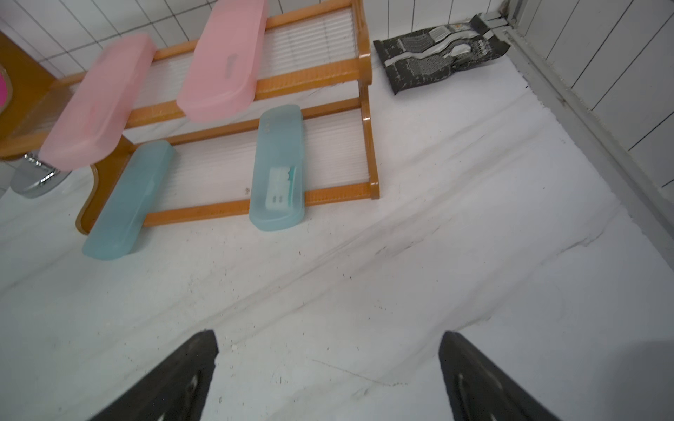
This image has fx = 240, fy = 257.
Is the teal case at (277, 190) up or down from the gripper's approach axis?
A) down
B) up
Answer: A
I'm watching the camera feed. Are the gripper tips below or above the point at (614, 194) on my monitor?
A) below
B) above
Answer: A
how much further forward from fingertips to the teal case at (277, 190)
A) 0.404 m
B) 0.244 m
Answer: B
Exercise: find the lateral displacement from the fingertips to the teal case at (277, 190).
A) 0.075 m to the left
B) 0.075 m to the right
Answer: A
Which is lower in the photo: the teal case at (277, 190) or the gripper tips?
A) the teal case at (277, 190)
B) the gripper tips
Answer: B
